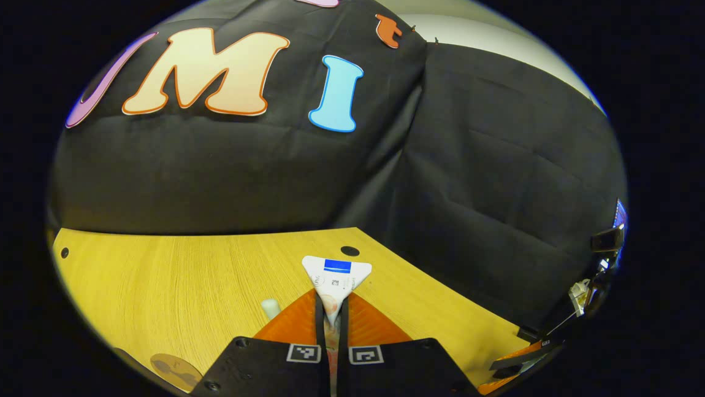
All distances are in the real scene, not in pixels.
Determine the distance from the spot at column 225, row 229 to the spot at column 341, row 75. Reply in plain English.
I get 0.593 m.

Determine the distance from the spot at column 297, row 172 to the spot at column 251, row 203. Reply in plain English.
I get 0.157 m.

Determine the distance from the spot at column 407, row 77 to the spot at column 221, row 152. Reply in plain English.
I get 0.771 m.

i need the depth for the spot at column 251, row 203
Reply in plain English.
Around 0.455 m.

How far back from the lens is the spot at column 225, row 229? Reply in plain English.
It's roughly 0.430 m from the lens.

